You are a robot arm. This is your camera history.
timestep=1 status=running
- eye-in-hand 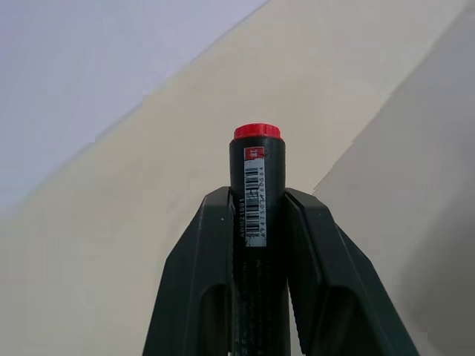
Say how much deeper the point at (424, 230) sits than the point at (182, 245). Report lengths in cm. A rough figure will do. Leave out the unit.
19
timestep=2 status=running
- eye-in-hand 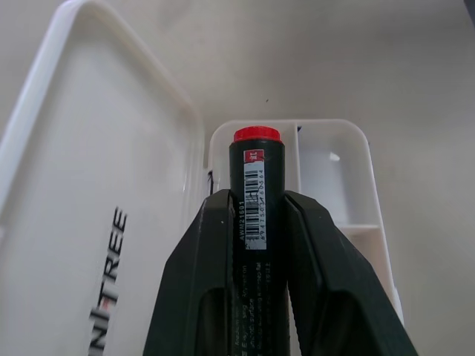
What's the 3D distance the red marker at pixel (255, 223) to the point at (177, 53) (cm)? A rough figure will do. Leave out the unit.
18
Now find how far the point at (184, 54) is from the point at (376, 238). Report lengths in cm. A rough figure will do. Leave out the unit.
18
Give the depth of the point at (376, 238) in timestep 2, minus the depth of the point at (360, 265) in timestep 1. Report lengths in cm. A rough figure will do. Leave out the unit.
9
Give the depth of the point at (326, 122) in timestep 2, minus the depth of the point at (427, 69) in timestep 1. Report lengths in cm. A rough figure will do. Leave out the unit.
-21
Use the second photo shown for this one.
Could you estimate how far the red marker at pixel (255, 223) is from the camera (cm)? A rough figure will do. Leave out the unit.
8
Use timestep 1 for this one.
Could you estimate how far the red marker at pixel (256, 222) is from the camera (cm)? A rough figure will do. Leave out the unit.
8
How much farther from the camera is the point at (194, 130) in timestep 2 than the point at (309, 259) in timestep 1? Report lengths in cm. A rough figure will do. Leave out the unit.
13
